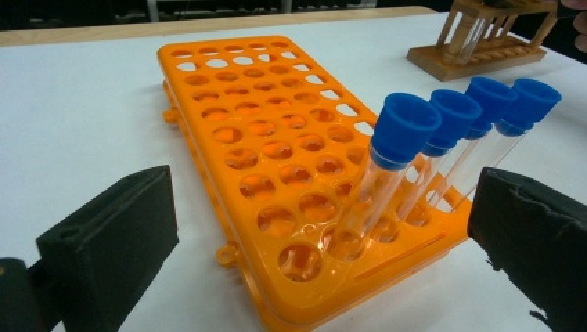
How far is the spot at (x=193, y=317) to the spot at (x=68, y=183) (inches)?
Around 5.0 in
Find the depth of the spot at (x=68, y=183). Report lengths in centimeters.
Around 19.9 cm
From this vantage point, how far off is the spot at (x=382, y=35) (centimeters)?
Around 47.1 cm
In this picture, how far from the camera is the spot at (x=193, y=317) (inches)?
Around 5.9 in
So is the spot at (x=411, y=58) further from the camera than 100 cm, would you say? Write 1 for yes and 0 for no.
0
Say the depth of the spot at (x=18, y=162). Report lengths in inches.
Around 8.1 in
